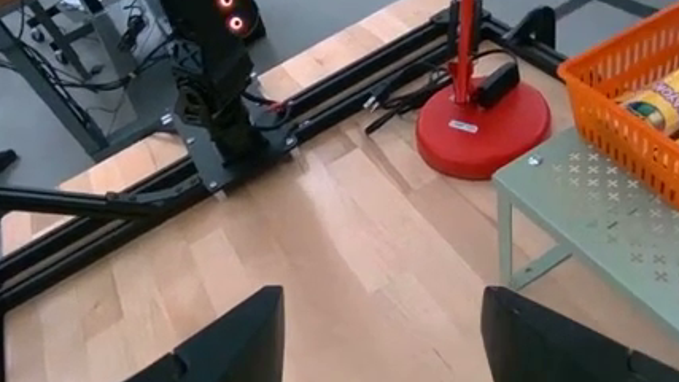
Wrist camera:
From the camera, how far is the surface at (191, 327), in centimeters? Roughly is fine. 52 cm, roughly.
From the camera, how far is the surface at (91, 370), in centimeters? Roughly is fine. 52 cm, roughly.
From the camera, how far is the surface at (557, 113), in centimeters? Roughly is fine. 59 cm, roughly.
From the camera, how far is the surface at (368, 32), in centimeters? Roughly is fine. 80 cm, roughly.
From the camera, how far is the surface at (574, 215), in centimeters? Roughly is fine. 32 cm, roughly.
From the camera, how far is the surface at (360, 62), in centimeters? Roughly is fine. 72 cm, roughly.
